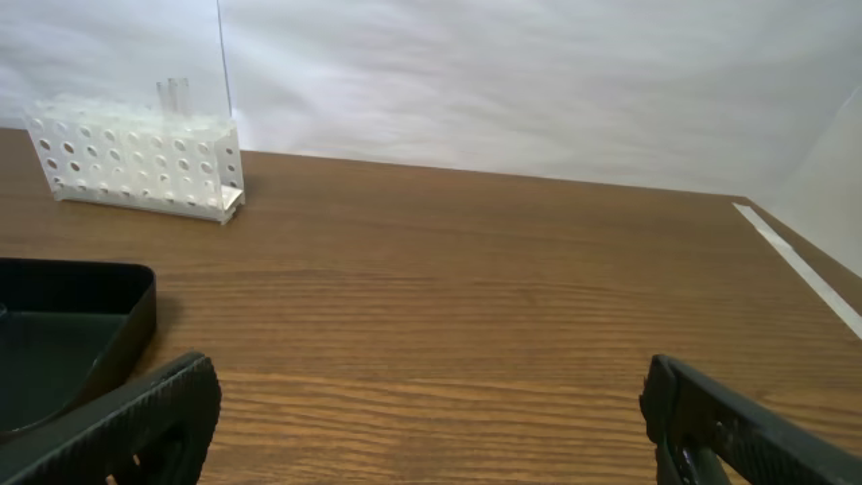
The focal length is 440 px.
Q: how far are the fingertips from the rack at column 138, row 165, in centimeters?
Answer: Distance from the claw tips to the rack at column 138, row 165 is estimated at 43.5 cm.
